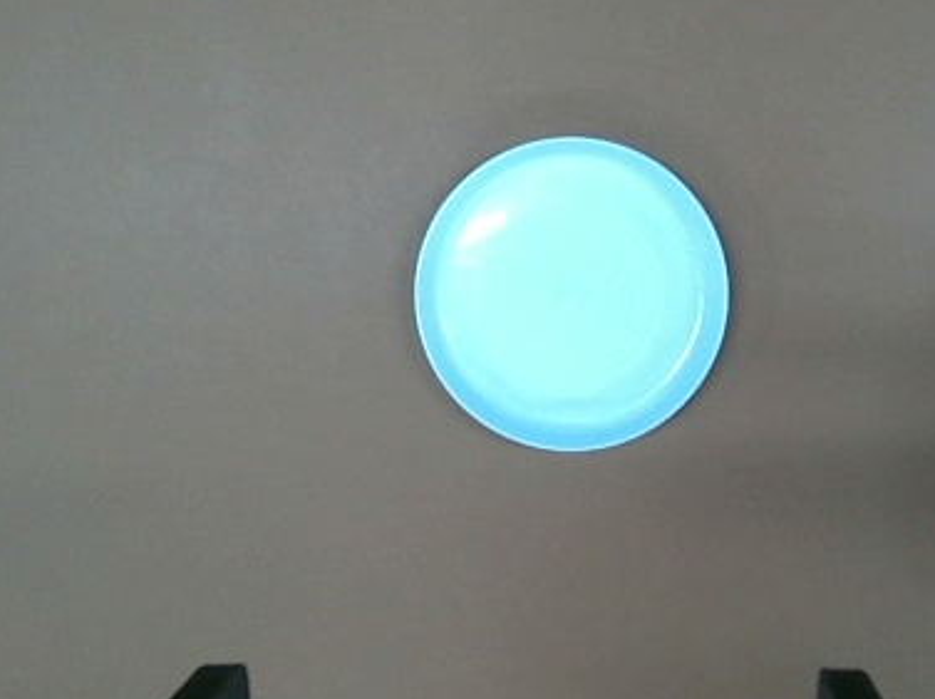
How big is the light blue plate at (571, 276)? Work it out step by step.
Real size ~ 18.6 cm
Edges: (571, 137), (571, 449)
Size in the image = 449 - 137 = 312 px
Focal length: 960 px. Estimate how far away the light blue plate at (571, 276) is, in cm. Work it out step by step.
Depth = focal length * real size / size in the image = 960 * 18.6 / 312 = 57.2 cm
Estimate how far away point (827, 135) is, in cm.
57.7
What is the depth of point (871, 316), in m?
0.589
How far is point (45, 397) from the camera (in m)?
0.596
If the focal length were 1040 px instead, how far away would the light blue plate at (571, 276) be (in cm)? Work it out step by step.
Depth = focal length * real size / size in the image = 1040 * 18.6 / 312 = 62.0 cm
